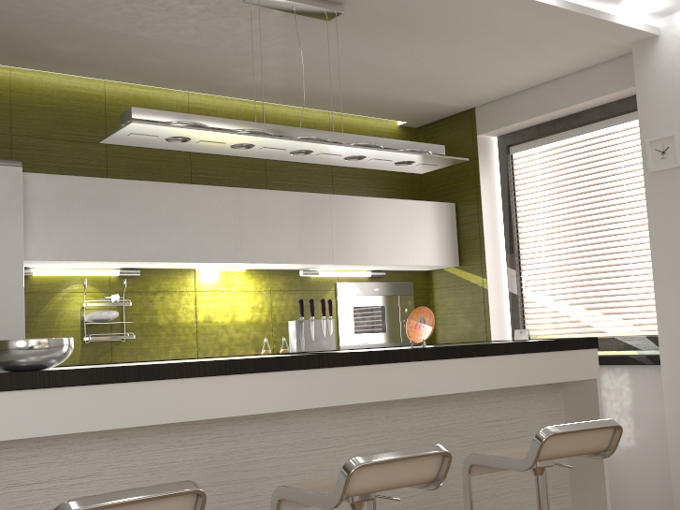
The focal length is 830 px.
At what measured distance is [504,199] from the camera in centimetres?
557

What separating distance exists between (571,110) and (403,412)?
2437mm

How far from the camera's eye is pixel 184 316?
475cm

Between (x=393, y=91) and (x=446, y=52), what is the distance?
683mm

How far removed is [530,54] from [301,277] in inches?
75.0

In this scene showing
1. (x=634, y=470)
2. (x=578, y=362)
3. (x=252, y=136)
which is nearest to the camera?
(x=252, y=136)

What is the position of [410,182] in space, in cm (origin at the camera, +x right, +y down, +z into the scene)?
(49, -52, 592)

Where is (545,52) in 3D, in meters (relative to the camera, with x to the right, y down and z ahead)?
(1.11, -1.09, 4.55)

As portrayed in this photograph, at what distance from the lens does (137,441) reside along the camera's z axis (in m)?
2.83

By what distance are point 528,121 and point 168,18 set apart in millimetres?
2490

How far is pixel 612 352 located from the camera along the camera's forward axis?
44.2 ft

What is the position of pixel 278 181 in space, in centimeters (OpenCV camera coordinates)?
(-39, -47, 524)

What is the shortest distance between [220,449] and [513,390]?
158 centimetres

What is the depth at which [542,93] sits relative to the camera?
5133mm

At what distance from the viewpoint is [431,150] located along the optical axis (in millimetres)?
3932

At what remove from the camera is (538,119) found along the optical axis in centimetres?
523

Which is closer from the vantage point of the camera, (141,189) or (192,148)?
(192,148)

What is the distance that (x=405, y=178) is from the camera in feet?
19.3

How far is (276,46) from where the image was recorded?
4174 mm

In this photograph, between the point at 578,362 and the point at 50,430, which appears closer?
the point at 50,430

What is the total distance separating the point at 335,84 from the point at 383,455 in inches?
116

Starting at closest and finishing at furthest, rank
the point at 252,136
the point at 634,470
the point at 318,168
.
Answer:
1. the point at 252,136
2. the point at 634,470
3. the point at 318,168

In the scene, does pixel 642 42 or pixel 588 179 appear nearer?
pixel 642 42
